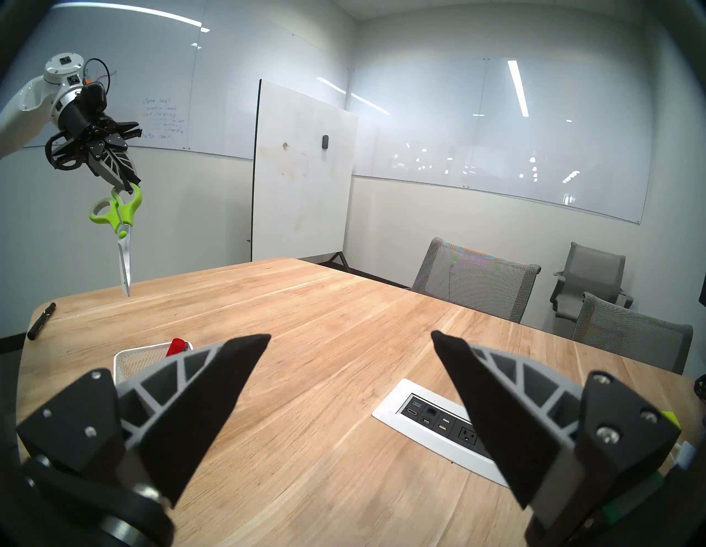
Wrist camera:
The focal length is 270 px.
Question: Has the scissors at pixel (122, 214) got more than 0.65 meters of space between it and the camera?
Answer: No

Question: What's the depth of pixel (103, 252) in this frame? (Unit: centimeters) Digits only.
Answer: 154.7

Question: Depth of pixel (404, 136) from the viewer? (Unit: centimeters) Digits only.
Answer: 265.8

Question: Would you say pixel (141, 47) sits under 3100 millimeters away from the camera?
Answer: Yes

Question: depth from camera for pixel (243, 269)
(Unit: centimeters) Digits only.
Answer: 96.8

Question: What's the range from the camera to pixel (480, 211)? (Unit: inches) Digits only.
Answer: 92.2

